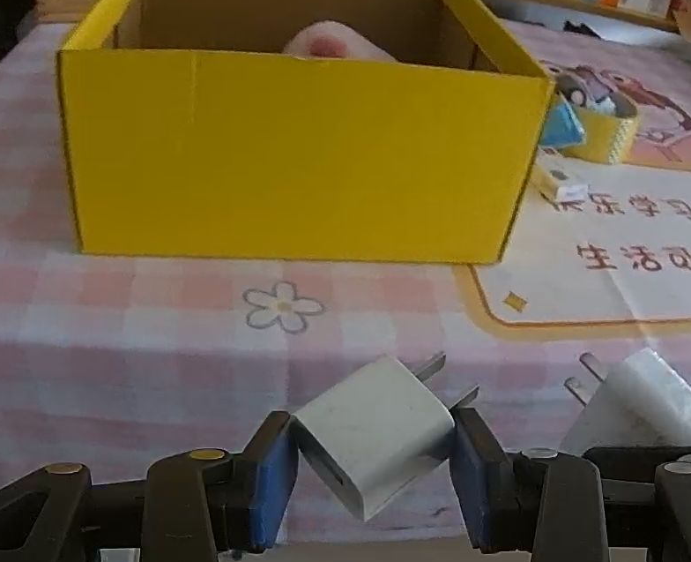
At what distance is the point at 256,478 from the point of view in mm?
103

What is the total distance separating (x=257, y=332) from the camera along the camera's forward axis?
1.015 feet

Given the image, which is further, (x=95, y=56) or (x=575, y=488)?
(x=95, y=56)

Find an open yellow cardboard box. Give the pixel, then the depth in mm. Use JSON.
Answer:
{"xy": [297, 161], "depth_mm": 310}

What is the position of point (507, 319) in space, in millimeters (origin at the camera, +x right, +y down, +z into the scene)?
(85, 21, 338)

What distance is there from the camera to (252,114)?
0.291 meters

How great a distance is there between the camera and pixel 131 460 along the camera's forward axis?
1.132 ft

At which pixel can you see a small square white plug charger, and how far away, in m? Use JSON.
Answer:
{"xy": [376, 434], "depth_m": 0.134}

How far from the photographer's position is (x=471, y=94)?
29.5cm

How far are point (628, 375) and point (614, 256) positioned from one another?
230 millimetres

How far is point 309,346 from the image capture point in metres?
0.307

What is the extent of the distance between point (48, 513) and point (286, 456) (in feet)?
0.175

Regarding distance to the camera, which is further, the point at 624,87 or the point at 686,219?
the point at 624,87

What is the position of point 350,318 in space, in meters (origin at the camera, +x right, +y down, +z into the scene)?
(0.002, 0.019, 0.324)

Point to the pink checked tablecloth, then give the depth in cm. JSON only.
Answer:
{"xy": [112, 328], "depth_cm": 29.7}

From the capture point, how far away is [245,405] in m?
0.318

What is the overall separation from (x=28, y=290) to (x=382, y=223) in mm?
187

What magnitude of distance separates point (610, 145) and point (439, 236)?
0.223m

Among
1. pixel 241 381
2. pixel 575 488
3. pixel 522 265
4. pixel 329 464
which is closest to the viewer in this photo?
pixel 575 488

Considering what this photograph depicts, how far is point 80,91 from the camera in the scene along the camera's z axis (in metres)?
0.272
